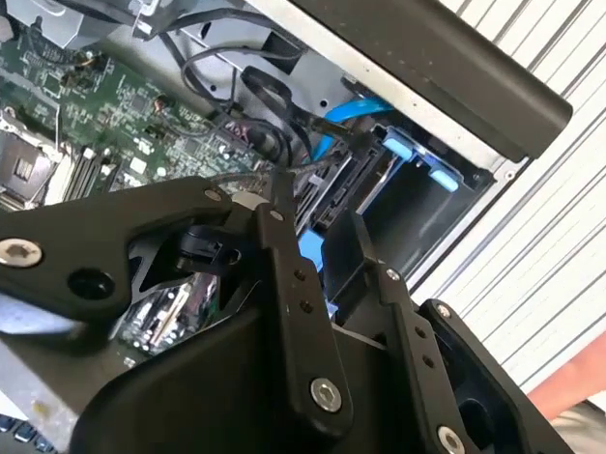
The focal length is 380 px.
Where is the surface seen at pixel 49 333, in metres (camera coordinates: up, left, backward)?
(-0.018, 0.042, -0.063)

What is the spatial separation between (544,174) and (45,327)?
387 mm

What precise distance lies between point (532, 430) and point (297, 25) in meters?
0.18

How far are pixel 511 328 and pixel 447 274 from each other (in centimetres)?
9.7

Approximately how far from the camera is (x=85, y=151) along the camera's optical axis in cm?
34.7

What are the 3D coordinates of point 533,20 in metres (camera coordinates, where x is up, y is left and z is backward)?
(0.164, -0.183, -0.300)

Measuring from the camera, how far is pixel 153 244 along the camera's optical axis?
0.09 meters

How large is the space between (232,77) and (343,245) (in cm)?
24.3

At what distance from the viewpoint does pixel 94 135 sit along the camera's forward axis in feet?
1.18

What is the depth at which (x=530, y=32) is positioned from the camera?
0.995 feet

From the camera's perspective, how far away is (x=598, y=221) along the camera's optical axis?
0.35 m

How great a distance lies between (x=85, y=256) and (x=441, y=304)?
98 millimetres

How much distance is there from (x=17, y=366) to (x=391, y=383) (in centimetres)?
7.1

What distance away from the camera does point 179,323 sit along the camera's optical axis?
1.365 feet

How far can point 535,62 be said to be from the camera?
1.019 feet

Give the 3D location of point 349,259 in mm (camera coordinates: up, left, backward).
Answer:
(-12, -17, -137)

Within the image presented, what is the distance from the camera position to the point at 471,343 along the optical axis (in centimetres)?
10.6

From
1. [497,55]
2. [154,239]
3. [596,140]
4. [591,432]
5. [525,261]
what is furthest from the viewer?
[591,432]

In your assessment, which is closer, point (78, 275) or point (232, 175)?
point (78, 275)

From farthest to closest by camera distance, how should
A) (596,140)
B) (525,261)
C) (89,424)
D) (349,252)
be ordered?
(525,261) → (596,140) → (349,252) → (89,424)

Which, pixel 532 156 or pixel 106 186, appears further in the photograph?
pixel 106 186

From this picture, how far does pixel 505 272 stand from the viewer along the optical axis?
38.4 cm

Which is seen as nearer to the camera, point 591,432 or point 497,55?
point 497,55
